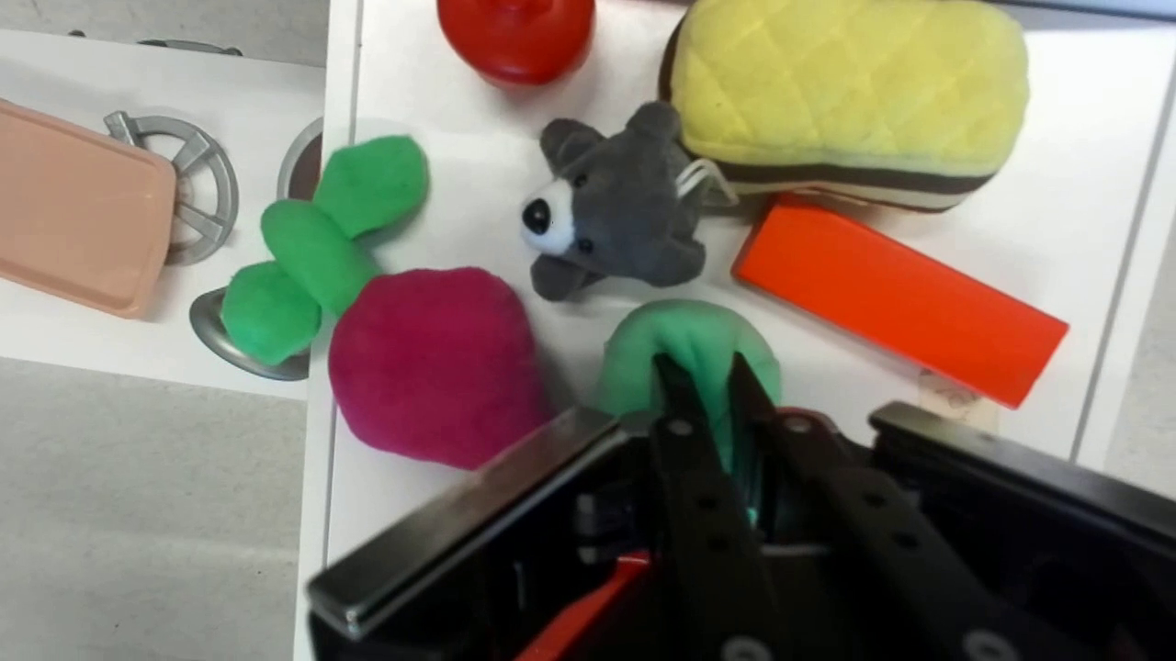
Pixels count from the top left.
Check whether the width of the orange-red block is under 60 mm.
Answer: yes
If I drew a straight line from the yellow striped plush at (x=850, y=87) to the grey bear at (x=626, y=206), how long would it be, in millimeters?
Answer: 58
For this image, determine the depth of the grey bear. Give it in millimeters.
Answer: 160
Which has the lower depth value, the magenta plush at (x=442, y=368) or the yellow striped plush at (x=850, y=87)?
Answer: yellow striped plush
